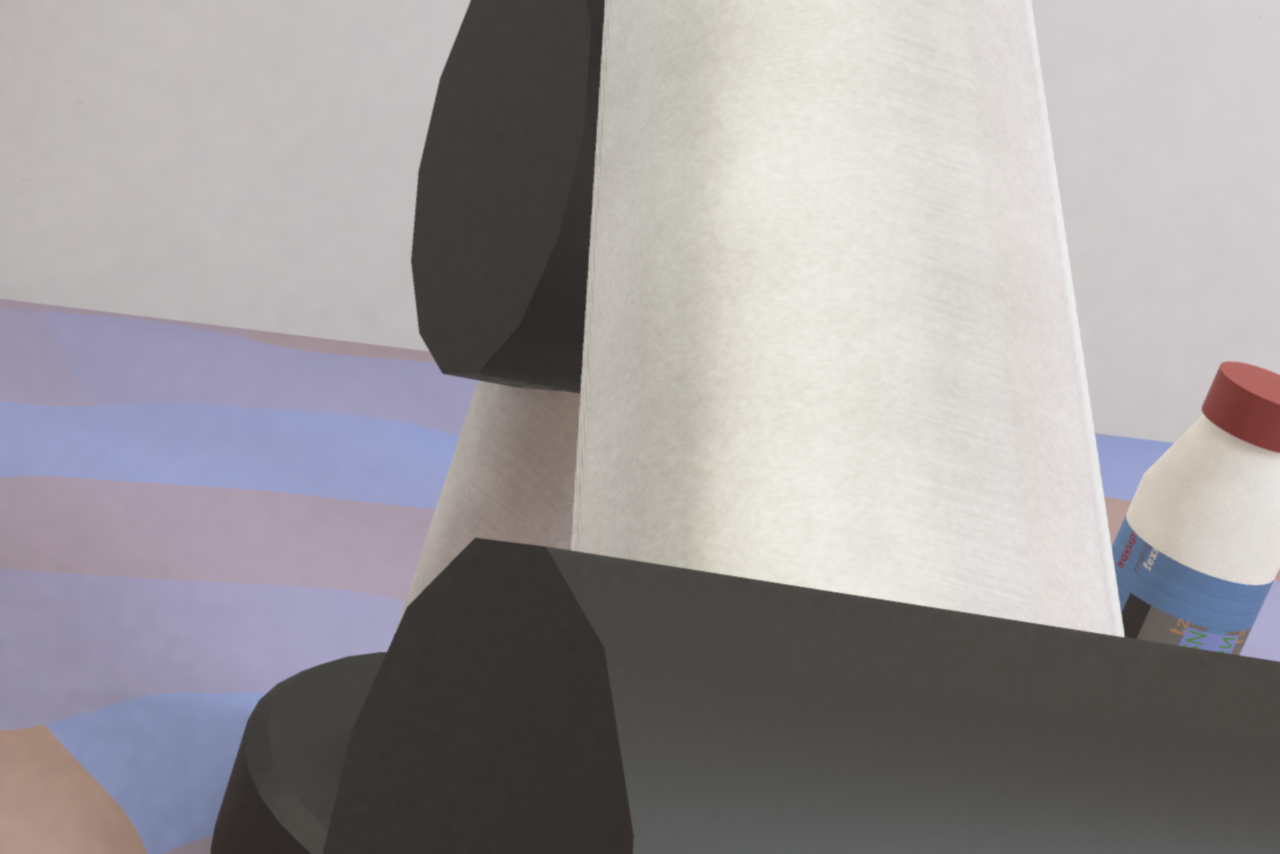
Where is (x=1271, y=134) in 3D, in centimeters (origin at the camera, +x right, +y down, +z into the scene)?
(24.2, -11.2, 99.6)

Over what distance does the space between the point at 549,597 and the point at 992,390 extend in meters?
0.077

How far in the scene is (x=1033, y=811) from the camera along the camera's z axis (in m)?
0.243

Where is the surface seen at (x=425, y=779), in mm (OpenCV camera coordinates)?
(-22, 36, 268)

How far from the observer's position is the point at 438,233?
0.512 metres

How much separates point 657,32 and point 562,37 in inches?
4.17

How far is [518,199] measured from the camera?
474mm

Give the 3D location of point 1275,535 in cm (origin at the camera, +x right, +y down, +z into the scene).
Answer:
(17.2, 2.9, 70.3)

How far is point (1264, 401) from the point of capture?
2.273 feet

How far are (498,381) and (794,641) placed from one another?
0.251 meters

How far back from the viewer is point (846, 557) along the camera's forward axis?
0.276m

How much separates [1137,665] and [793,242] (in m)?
0.073

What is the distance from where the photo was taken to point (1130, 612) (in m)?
0.714

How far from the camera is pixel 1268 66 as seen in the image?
97.9cm

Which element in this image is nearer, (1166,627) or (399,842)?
(399,842)

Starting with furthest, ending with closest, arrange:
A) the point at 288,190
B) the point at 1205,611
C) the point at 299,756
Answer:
the point at 288,190 → the point at 1205,611 → the point at 299,756

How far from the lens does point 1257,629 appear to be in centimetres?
88.9

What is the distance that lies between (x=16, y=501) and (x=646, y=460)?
412 mm

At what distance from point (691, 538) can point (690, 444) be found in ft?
0.050

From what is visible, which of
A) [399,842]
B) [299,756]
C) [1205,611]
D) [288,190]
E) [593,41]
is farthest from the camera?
[288,190]

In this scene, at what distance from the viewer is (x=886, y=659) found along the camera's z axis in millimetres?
251

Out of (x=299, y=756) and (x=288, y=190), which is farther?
(x=288, y=190)

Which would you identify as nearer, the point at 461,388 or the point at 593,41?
the point at 593,41
